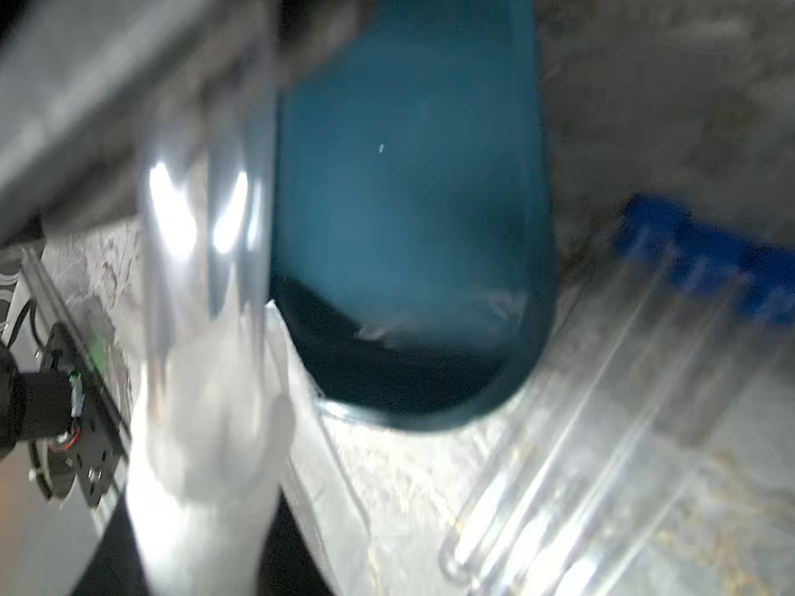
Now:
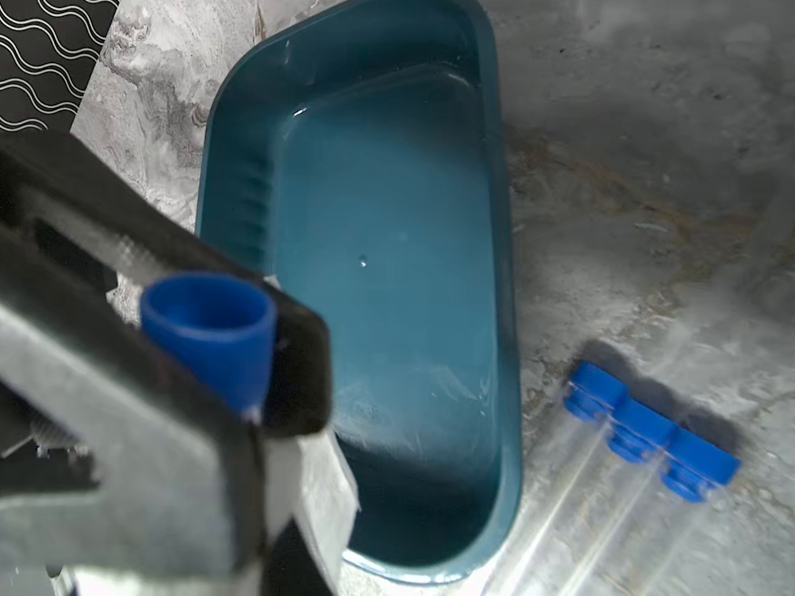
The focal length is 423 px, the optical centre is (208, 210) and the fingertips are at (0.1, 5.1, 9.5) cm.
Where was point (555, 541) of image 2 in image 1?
[605, 401]
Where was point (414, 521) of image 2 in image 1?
[418, 383]
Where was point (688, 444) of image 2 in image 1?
[774, 259]
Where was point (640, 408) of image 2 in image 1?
[710, 234]
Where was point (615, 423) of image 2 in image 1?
[678, 255]
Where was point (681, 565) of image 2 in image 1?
[767, 404]
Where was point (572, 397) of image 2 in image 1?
[623, 235]
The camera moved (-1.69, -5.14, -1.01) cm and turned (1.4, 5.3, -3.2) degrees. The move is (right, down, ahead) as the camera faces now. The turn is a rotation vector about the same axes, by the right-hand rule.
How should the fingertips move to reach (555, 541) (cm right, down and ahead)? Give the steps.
Match in image 1: (605, 401)
Lens distortion: small, but non-square pixels can throw off triangulation
Depth ≈ 17.5 cm
Right of the camera ≈ 14.4 cm
Down from the camera ≈ 12.8 cm
Offset = (right, down, depth) − fingertips = (14.4, 12.8, 17.5) − (0.1, 5.1, 9.5) = (14.3, 7.7, 8.0) cm
Would the fingertips close on that exact spot? no
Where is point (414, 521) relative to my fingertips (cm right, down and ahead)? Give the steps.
Match in image 1: (418, 383)
Lens distortion: small, but non-square pixels can throw off triangulation
Depth ≈ 18.5 cm
Right of the camera ≈ 9.1 cm
Down from the camera ≈ 12.7 cm
Offset = (right, down, depth) − fingertips = (9.1, 12.7, 18.5) − (0.1, 5.1, 9.5) = (9.0, 7.6, 9.0) cm
Would the fingertips close on that exact spot? no
